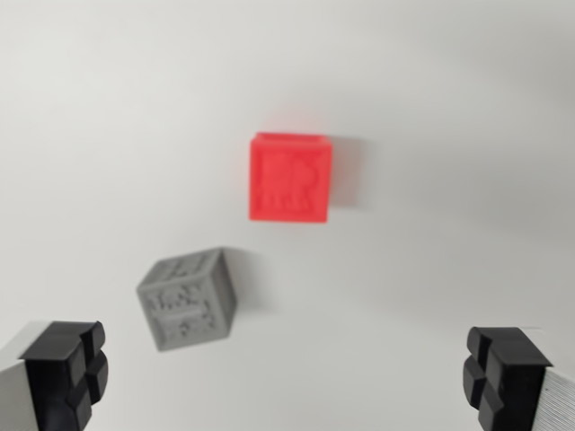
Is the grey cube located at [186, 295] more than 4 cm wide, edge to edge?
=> yes
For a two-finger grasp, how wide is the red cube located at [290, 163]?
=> 5.2 cm
